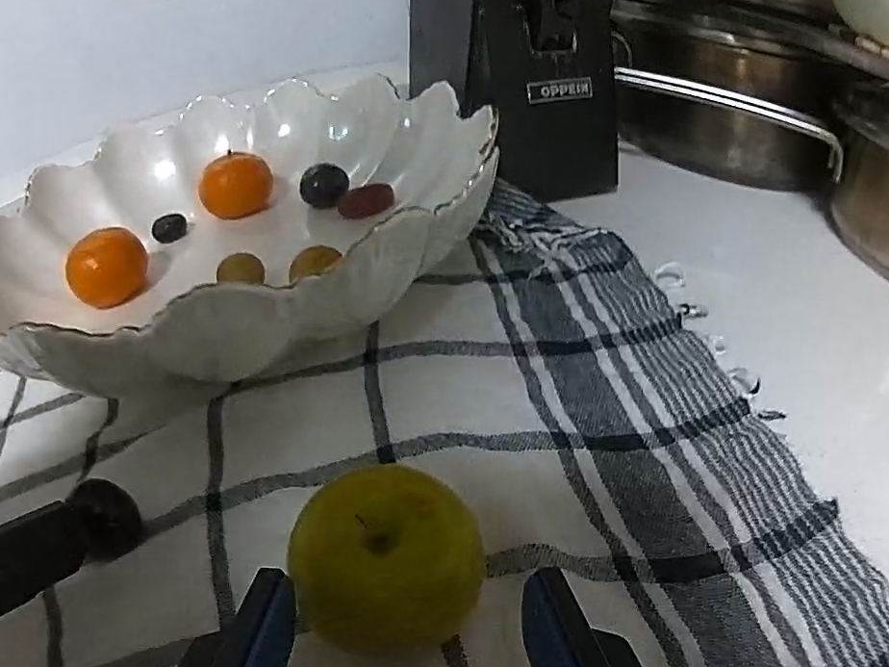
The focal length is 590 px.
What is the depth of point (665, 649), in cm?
14.1
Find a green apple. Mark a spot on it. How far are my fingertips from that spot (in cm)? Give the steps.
Where the fingertips would meet: pixel (413, 585), depth ≈ 12.9 cm
Green apple: pixel (387, 559), depth ≈ 12.7 cm
Forward = object depth - fingertip depth = 12.7 - 12.9 = -0.2 cm
Right of the fingertips ≈ -0.6 cm
Down from the fingertips ≈ -0.6 cm
Distance = sqrt(forward^2 + right^2 + down^2) = sqrt((-0.2)^2 + (-0.6)^2 + (-0.6)^2) = 0.9 cm
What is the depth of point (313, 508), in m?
0.14
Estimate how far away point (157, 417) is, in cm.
22.6
